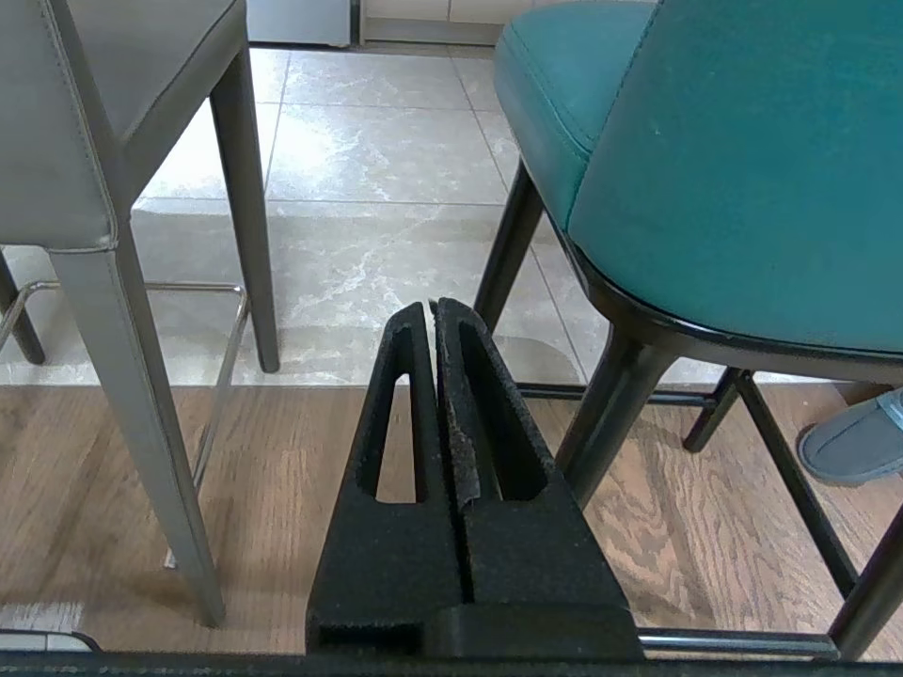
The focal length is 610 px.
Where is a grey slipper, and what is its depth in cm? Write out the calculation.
Location: (879, 432)
Edges: (873, 398), (902, 472)
Span in the image = sqrt((902 - 873)**2 + (472 - 398)**2) = 79 px
True span ~ 10.6 cm
Distance = focal length * true span / span in the image = 610 * 10.6 / 79 = 81.8 cm
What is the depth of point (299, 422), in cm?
91.4
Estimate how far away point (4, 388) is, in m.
0.93
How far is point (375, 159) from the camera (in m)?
1.54
